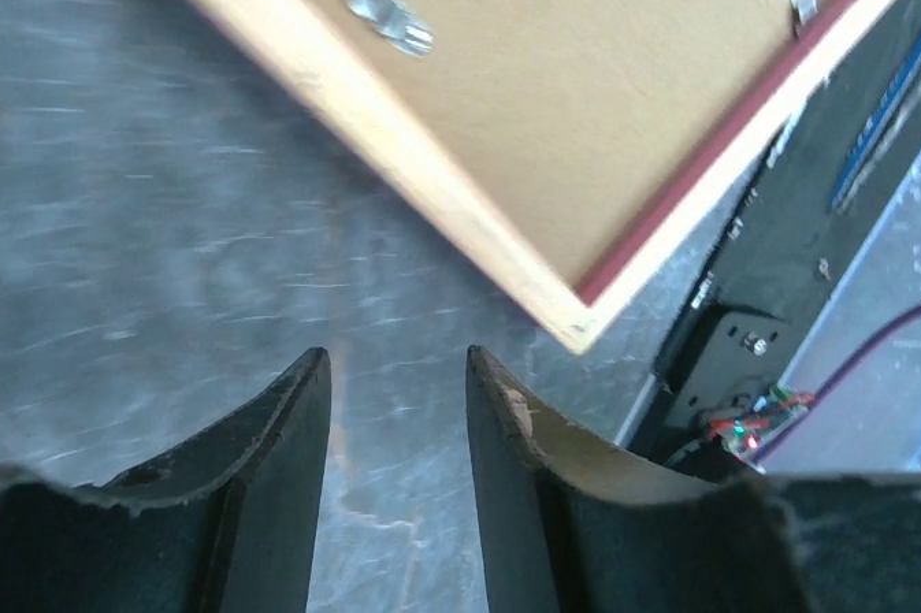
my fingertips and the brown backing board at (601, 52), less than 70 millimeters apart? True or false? false
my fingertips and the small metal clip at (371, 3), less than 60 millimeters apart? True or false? false
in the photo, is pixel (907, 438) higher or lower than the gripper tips lower
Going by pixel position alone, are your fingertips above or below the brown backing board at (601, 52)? below
